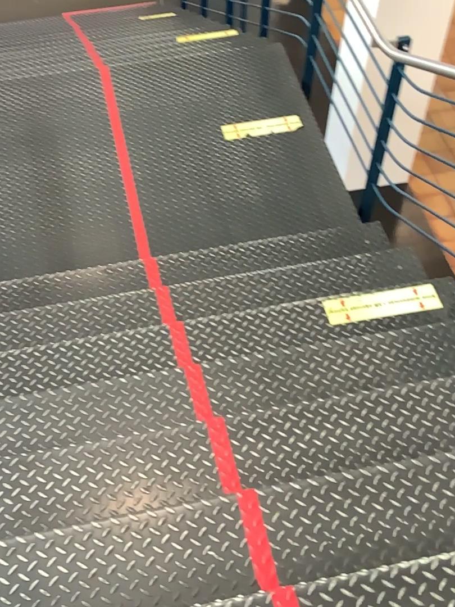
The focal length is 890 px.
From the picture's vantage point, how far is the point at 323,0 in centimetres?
426

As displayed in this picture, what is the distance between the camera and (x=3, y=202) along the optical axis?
13.5 feet

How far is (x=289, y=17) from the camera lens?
4853 millimetres

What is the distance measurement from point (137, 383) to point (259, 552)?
1.15m

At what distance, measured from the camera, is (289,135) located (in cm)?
445

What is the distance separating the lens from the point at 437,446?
7.87 feet

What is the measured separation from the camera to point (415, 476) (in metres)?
2.29

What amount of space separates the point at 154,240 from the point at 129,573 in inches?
83.2

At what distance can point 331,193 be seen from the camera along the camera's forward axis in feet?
13.7

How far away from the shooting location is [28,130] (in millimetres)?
4436

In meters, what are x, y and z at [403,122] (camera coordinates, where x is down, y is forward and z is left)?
(-0.81, 3.96, -0.78)

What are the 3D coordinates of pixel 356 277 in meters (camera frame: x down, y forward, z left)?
(-0.10, 3.48, -0.50)

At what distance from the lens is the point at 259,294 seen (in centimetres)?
342

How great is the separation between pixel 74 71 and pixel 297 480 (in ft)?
10.5

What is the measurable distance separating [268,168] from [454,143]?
1.26 metres

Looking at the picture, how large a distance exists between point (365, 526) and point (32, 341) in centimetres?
151

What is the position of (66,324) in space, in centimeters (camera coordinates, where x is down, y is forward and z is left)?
(8, 328, 59)
